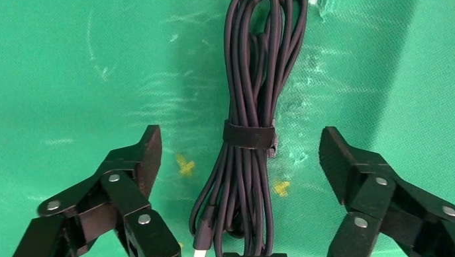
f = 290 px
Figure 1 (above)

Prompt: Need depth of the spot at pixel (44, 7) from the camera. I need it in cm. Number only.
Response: 16.6

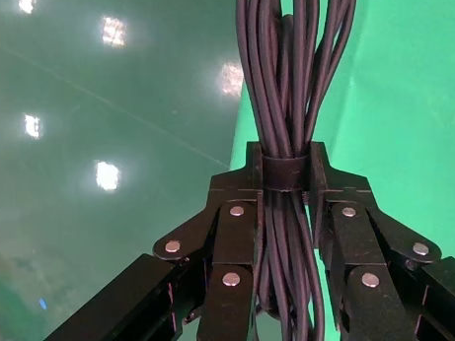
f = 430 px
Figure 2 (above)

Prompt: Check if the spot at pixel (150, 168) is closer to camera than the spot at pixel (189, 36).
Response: no

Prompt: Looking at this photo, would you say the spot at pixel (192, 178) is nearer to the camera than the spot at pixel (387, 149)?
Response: no

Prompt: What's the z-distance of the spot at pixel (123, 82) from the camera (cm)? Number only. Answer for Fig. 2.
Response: 57.0

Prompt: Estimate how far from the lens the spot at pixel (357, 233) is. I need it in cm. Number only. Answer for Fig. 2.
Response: 10.9

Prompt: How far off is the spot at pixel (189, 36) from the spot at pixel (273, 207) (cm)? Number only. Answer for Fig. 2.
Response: 35.7

